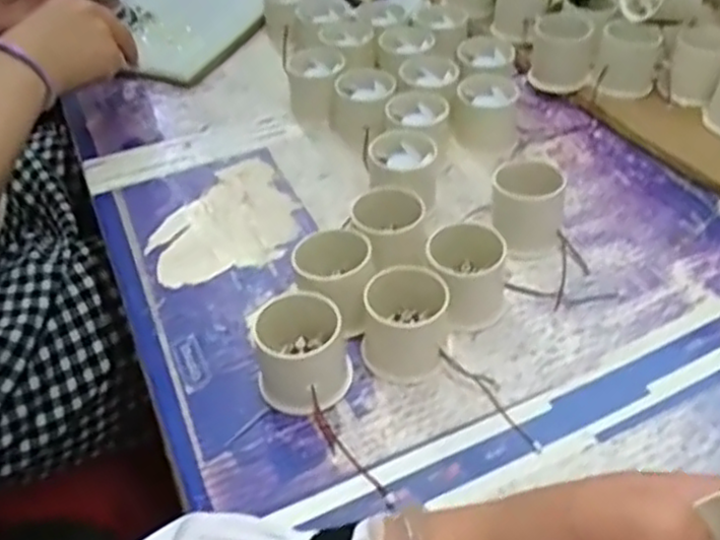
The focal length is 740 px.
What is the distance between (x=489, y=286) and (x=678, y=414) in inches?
5.46

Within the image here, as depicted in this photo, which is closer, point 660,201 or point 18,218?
point 660,201

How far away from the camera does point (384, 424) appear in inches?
17.28

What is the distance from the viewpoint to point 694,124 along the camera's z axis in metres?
0.637

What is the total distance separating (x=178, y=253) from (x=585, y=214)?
0.308m

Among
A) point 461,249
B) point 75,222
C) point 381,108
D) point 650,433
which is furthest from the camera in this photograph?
point 75,222

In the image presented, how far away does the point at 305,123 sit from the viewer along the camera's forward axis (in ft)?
2.230

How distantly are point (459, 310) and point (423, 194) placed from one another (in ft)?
0.427

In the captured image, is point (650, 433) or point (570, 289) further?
point (570, 289)

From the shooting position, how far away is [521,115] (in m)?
0.651

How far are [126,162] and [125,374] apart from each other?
0.629 ft

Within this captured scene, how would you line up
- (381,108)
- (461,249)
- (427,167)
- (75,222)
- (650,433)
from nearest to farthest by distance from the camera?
(650,433)
(461,249)
(427,167)
(381,108)
(75,222)

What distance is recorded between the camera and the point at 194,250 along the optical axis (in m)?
0.554

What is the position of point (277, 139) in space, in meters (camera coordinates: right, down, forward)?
(-0.073, -0.116, 0.668)

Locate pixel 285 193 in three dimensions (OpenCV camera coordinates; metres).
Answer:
(-0.060, -0.062, 0.606)

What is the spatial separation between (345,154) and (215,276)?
0.565 feet

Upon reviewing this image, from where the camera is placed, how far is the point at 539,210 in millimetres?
512

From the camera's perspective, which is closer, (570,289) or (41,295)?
(570,289)

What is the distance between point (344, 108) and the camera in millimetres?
636

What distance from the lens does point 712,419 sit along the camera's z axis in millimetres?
420

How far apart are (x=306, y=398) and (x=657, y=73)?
17.60 inches

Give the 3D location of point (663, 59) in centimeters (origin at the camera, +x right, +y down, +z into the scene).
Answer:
(27.1, -18.8, 65.1)

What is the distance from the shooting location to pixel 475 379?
0.449m
